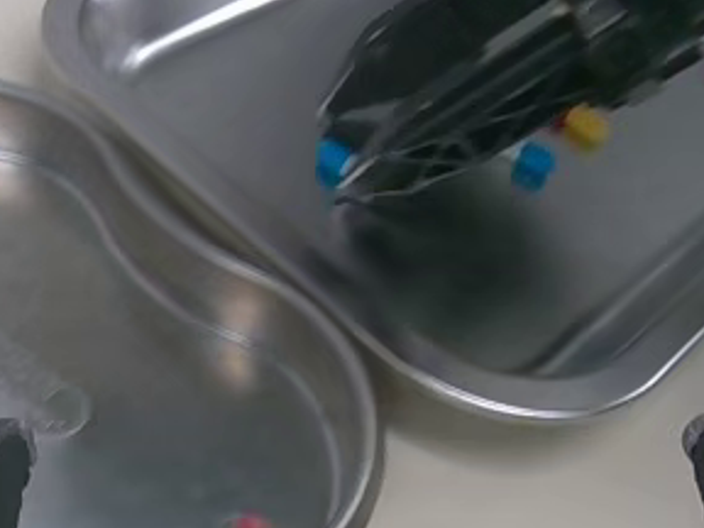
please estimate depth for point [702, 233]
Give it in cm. 29.4 centimetres
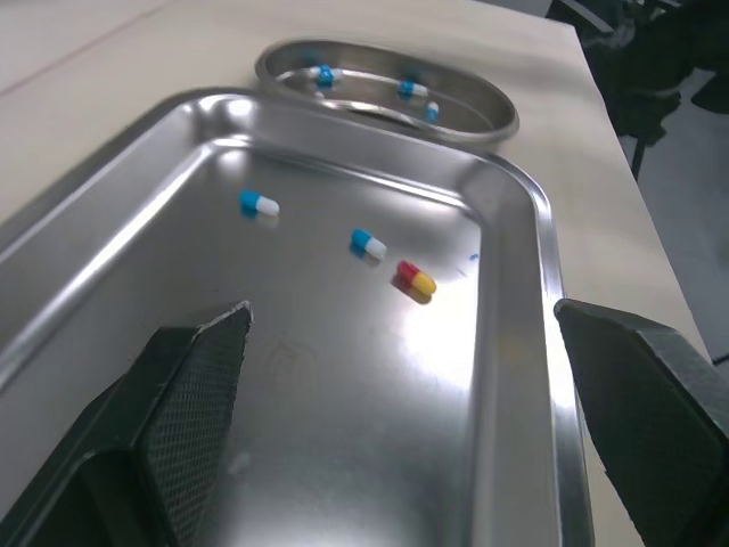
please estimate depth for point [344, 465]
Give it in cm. 14.2 centimetres
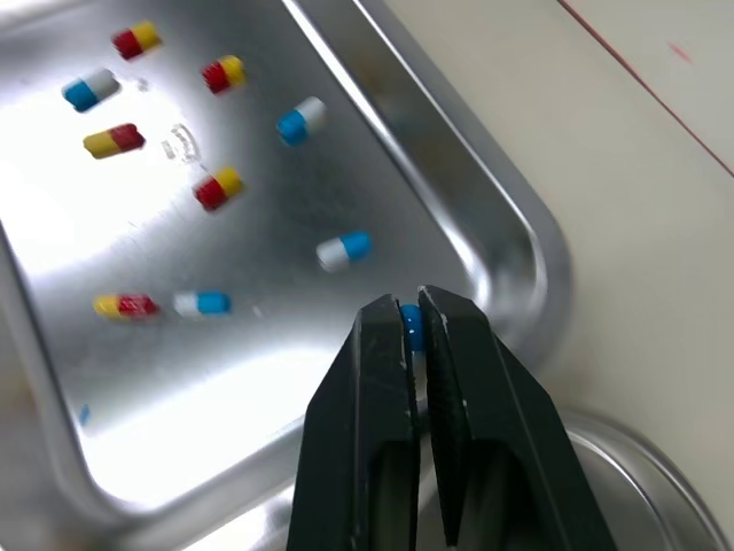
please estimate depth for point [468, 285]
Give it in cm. 17.3 centimetres
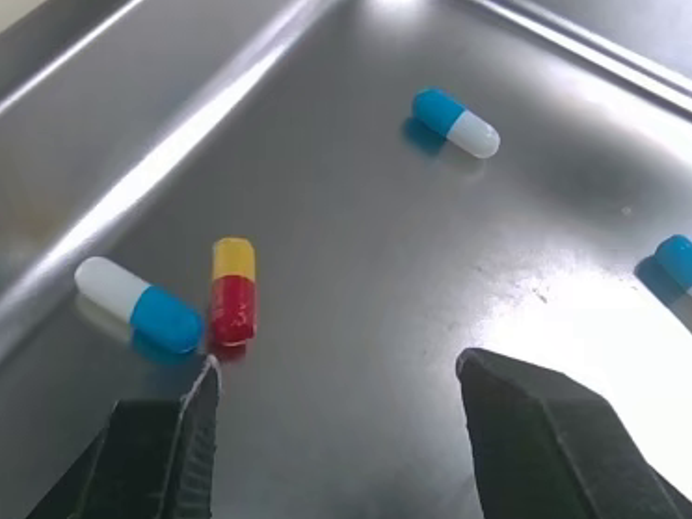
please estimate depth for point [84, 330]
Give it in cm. 11.3 centimetres
